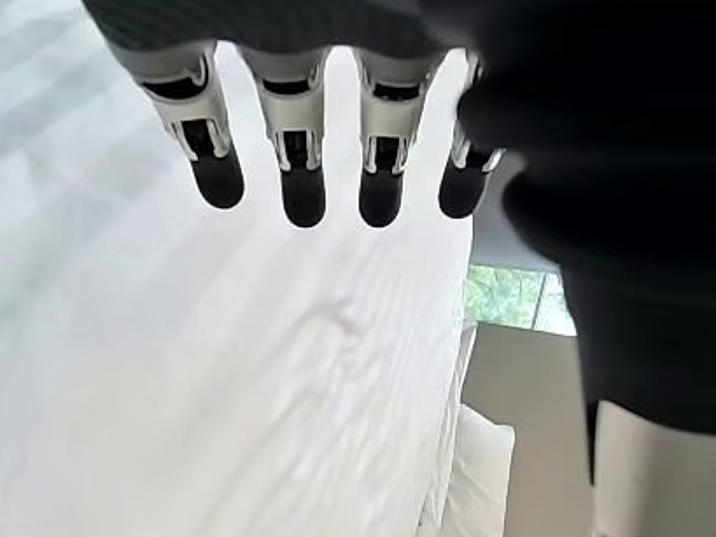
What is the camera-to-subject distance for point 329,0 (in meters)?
0.07

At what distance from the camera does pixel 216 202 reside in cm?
17.8

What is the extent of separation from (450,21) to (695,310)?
4.1cm

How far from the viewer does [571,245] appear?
6.1cm

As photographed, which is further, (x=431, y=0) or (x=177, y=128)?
(x=177, y=128)

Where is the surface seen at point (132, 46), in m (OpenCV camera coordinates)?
(-0.034, -0.033, 0.089)

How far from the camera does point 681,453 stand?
0.07 meters

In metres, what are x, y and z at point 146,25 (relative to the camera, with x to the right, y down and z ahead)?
(-0.030, -0.034, 0.083)

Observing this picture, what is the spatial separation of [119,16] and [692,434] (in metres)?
0.09

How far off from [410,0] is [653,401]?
0.06 metres

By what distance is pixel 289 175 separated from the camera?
175 millimetres

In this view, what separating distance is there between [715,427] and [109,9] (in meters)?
0.10

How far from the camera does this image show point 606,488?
78 millimetres

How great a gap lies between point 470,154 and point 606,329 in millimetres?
97

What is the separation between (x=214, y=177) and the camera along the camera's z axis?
17.0 cm

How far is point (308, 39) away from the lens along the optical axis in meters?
0.08

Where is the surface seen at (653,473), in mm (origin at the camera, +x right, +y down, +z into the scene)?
(40, 27, 70)

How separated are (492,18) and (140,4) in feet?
0.16

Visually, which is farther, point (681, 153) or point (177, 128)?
point (177, 128)

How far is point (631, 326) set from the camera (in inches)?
2.42
